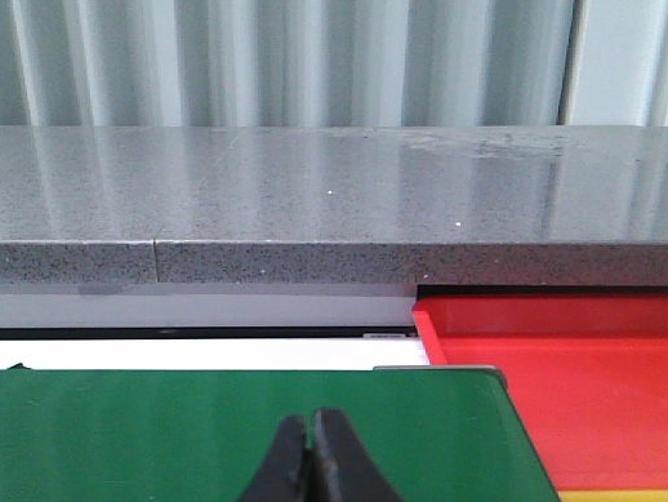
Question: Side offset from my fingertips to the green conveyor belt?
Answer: Estimate: 5.3 in left.

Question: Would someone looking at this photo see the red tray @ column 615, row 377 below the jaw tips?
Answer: No.

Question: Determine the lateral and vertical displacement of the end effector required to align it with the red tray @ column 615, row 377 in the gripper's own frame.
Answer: It's 9.3 in right and 6.5 in down in the gripper's frame.

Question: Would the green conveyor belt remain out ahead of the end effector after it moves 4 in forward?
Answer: yes

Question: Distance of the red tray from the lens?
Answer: Looks like 19.3 in.

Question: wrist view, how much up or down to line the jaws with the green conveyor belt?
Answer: Nudge it 4.5 in down.

